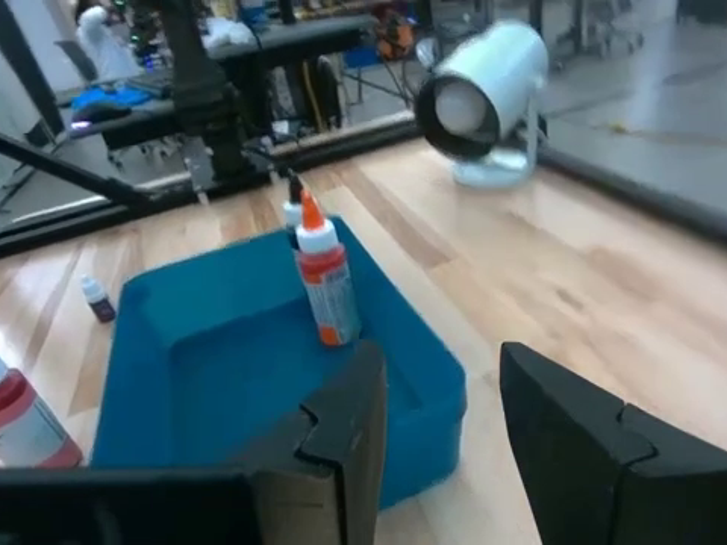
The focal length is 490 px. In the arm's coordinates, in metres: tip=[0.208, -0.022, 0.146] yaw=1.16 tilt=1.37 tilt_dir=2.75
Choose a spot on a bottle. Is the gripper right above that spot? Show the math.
Bottle: at (3, 409)
Spot straight below the gripper: below the image
Error right in the image ≈ -0.253 m
Error up in the image ≈ 0.116 m
Image right, in the arm's axes = (cos(yaw), sin(yaw)) = (cos(1.16), sin(1.16)) = (0.399, 0.917)
Image up, in the arm's axes = (-sin(yaw), cos(yaw)) = (-0.917, 0.399)
Move = error right × image right + error up × image up = -0.253 × (0.399, 0.917) + 0.116 × (-0.917, 0.399) = (-0.207, -0.186) m
Goal = tip + move = (0.208, -0.022) + (-0.207, -0.186) = (0.001, -0.208) m
Length of the move = √((-0.207)² + (-0.186)²) = 0.278 m
Lined up (within 0.02 m)? 0.278 ≥ 0.02, so no
